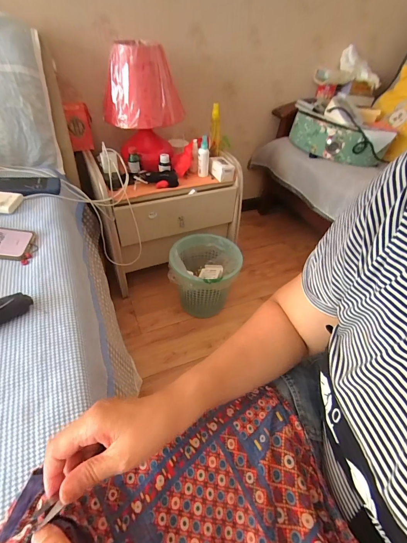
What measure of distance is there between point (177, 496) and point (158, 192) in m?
0.81

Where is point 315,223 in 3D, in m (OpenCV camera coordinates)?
(0.583, -0.252, 1.459)

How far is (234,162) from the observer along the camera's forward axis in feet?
3.24

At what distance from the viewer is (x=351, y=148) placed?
104.2cm

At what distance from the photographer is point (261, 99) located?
1.29 m

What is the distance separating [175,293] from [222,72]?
92.5cm

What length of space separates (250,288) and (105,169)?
716 millimetres

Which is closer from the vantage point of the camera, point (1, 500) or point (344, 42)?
point (1, 500)

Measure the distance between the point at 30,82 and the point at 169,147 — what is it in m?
0.45

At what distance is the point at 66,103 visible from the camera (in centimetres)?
98.3

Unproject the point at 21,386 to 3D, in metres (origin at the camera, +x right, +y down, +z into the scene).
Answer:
(-0.235, 0.149, 0.362)

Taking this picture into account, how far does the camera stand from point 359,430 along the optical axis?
232 millimetres

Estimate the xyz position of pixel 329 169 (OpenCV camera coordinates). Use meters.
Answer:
(0.490, -0.397, 1.094)

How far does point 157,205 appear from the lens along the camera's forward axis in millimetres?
926

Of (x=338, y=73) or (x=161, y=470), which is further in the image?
(x=338, y=73)

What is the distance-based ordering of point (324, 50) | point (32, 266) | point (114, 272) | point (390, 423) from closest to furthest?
point (390, 423)
point (32, 266)
point (114, 272)
point (324, 50)

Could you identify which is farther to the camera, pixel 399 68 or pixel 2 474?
pixel 399 68

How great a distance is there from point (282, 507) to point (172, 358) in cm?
66.8

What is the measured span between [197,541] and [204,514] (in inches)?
0.85

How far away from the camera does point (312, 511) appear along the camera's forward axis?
29.5 cm

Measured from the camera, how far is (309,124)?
1096 mm

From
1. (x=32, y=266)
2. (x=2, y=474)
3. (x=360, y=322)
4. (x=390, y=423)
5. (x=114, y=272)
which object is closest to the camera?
(x=390, y=423)

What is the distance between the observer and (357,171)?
1.06 m
